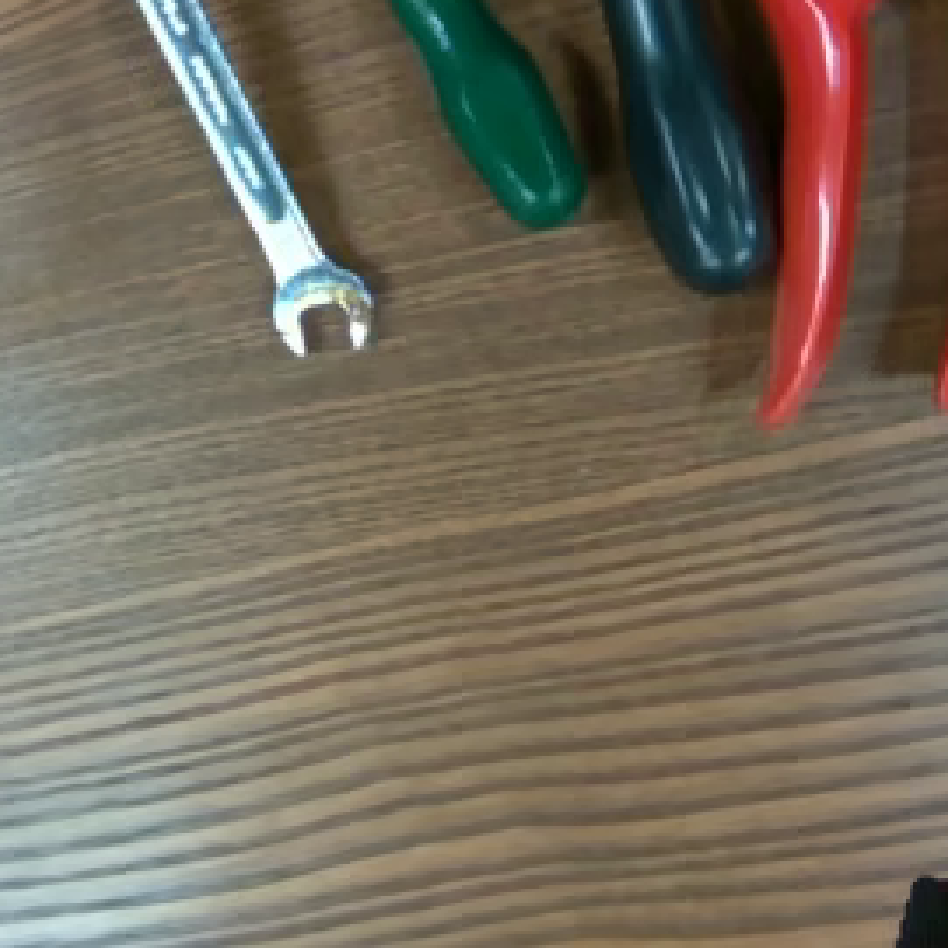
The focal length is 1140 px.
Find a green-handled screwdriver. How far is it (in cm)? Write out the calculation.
Position in the image: (501, 110)
Endpoints: (427, 67), (502, 28)
Size in pixels = √((502 - 427)² + (67 - 28)²) = 85 px
Physical size ≈ 1.5 cm
Depth = focal length × physical size / size in pixels = 1140 × 1.5 / 85 = 20.1 cm
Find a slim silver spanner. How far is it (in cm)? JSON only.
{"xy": [323, 285], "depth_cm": 22.5}
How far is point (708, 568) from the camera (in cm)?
23.4
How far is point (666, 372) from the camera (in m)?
0.23
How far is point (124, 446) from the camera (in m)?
0.25
